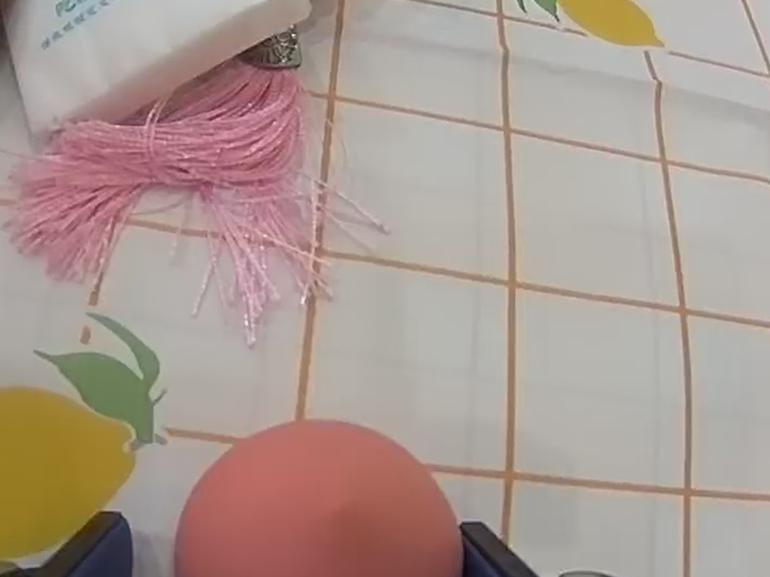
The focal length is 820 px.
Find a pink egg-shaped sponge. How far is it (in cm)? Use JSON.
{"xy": [319, 545], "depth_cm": 12.6}
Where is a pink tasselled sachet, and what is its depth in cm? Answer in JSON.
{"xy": [223, 143], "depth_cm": 19.1}
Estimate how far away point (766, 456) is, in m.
0.187
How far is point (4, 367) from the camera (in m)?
0.169
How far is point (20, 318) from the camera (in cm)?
17.4
